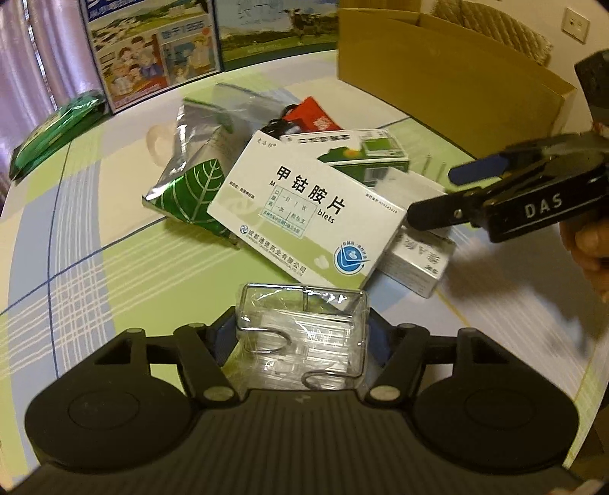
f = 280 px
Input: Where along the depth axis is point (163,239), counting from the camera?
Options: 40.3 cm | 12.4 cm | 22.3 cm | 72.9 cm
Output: 22.3 cm
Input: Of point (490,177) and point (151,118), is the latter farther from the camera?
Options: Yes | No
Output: Yes
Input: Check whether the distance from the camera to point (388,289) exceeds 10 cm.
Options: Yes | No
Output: Yes
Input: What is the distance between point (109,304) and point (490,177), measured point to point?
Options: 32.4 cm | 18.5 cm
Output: 32.4 cm
